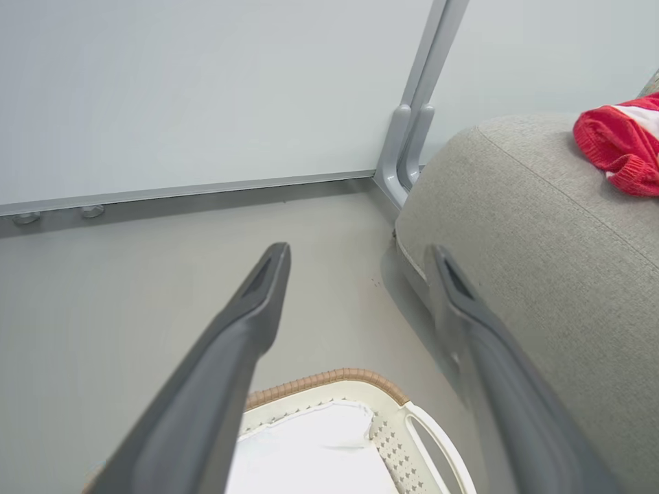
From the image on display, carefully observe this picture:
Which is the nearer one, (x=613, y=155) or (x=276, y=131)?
(x=613, y=155)

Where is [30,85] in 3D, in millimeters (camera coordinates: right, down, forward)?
(-363, -196, 402)

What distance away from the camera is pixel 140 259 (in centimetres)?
56.4

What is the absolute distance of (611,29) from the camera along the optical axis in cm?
75.7

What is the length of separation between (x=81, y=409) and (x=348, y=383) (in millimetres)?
321

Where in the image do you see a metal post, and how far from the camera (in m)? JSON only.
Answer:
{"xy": [413, 123], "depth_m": 0.716}

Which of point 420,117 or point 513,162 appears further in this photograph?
point 420,117

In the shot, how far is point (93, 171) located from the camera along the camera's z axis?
509 mm

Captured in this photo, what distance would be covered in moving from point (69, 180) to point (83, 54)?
189 millimetres

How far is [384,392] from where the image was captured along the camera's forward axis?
341 mm

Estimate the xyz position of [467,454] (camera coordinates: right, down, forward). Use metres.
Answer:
(0.187, 0.282, 0.445)

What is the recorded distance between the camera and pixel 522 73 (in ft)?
2.431

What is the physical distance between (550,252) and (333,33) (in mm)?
442

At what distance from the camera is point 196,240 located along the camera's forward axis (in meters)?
0.614

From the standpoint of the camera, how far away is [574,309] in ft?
1.040

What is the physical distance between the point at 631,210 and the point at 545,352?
0.170 metres

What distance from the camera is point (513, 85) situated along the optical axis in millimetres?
758

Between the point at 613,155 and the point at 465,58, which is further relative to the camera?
the point at 465,58
